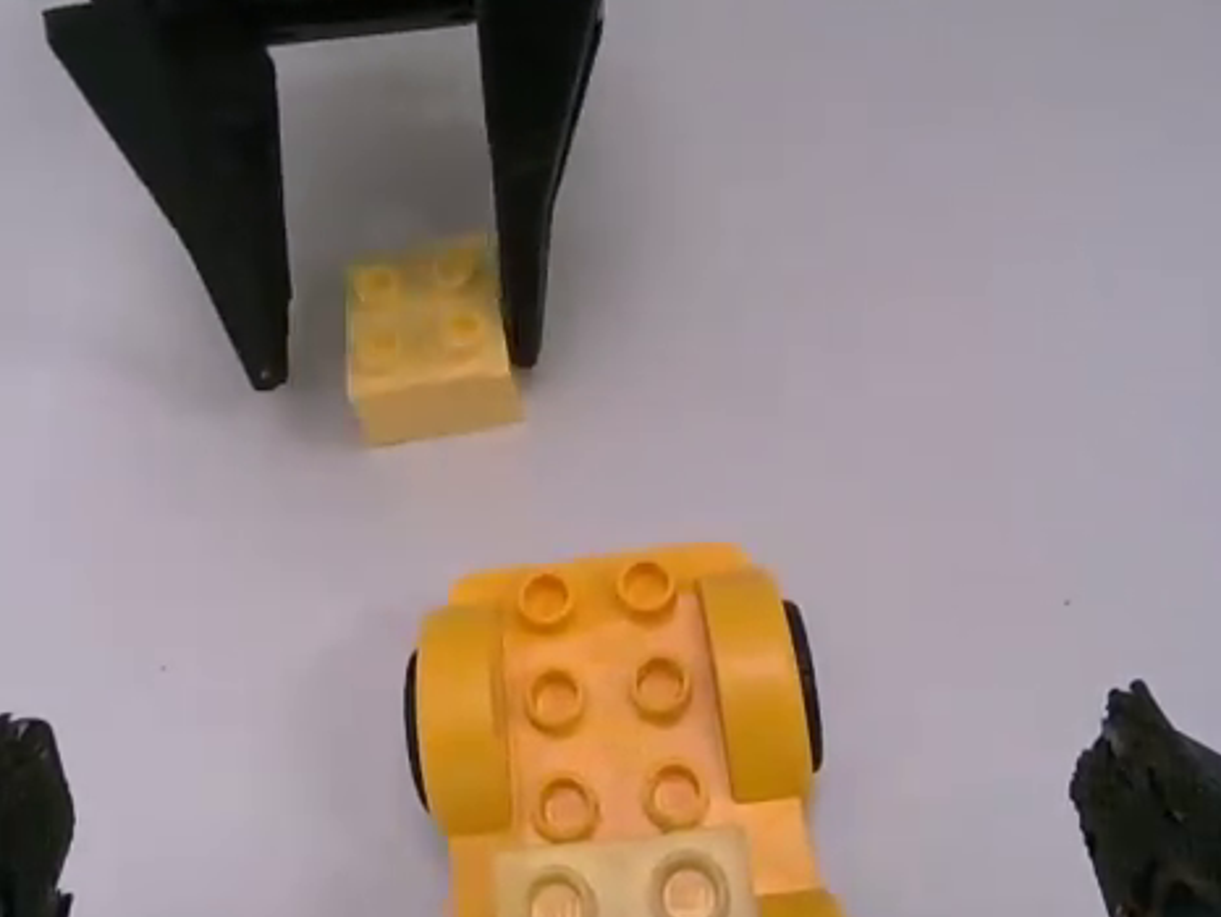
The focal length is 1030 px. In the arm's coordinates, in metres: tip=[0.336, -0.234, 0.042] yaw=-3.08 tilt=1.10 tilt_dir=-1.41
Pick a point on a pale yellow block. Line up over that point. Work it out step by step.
Pale yellow block: at (431, 370)
Going straight down, the gripper lands at: (620, 868)
Error right in the picture ≈ -0.035 m
Error up in the picture ≈ 0.095 m
Picture right, in the arm's axes = (cos(yaw), sin(yaw)) = (cos(-3.08), sin(-3.08)) = (-0.998, -0.062)
Picture up, in the arm's axes = (-sin(yaw), cos(yaw)) = (0.062, -0.998)
Move = error right * picture right + error up * picture up = -0.035 * (-0.998, -0.062) + 0.095 * (0.062, -0.998) = (0.041, -0.093) m
Target = tip + move = (0.336, -0.234) + (0.041, -0.093) = (0.377, -0.327) m
Distance to move = sqrt(0.041^2 + (-0.093)^2) = 0.102 m
Lined up already (within 0.02 m)? 0.102 >= 0.02, so no
